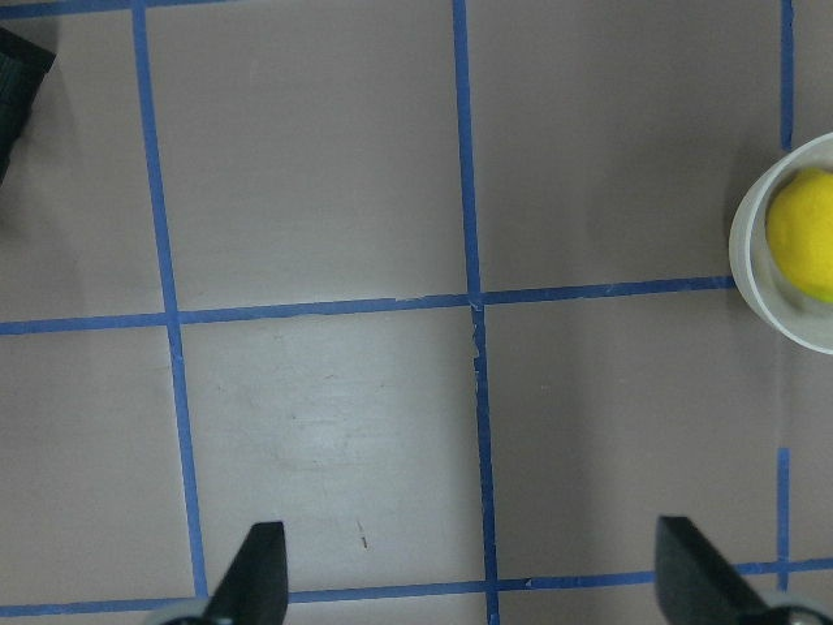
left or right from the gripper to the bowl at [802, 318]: right
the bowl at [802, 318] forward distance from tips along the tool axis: 0.309 metres
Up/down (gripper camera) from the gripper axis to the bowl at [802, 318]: up
